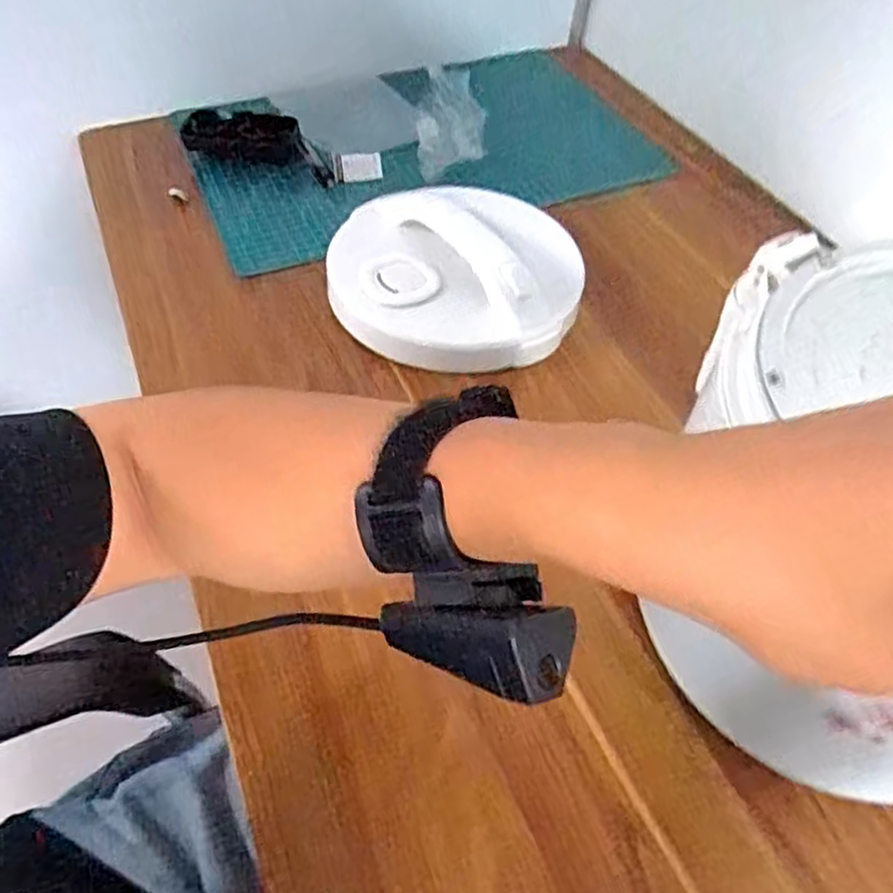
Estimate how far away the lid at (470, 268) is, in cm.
56.6
